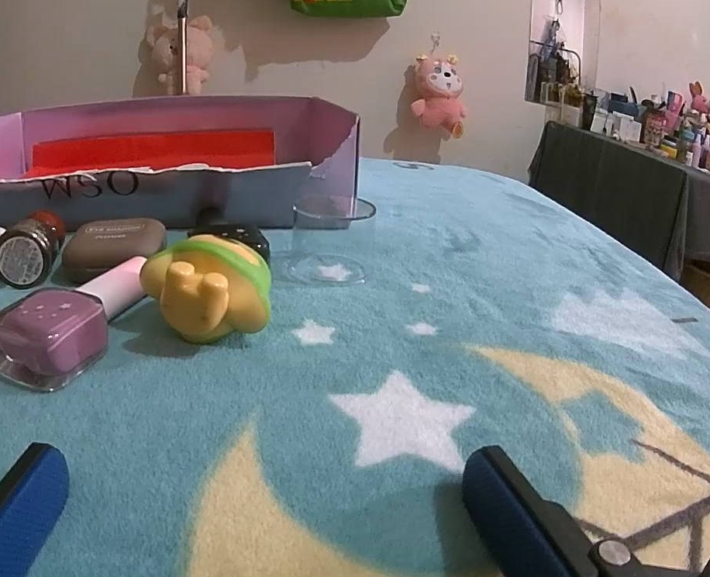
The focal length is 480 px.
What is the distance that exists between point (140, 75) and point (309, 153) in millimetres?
1060

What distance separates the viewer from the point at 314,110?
0.430m

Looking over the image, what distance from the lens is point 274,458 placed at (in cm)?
11.6

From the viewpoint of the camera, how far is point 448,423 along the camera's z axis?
0.135 meters

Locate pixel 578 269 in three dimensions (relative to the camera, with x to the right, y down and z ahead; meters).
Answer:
(0.139, -0.013, 0.271)

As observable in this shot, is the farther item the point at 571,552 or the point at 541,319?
the point at 541,319

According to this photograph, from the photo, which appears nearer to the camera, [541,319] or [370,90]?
[541,319]

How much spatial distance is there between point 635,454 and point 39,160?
0.522m

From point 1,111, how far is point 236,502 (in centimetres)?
162.7

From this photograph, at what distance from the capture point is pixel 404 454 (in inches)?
4.82

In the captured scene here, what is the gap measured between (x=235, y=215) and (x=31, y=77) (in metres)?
1.397

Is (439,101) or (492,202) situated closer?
(492,202)

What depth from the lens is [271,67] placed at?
1268mm

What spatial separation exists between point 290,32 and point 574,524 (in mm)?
1413

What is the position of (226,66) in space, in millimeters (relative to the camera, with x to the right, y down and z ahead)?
(-347, -653, 1242)

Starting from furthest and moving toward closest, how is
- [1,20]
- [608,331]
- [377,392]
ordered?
[1,20], [608,331], [377,392]

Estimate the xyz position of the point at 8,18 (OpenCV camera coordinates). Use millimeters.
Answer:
(-1021, -885, 1011)

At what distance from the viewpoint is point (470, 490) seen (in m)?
0.106

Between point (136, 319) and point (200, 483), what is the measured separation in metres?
0.089

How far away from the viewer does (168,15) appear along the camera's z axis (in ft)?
3.738

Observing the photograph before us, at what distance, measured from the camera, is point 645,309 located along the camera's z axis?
0.229 meters

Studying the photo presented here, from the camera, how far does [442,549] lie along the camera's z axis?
0.095m

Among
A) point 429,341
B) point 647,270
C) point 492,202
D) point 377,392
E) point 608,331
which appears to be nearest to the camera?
point 377,392
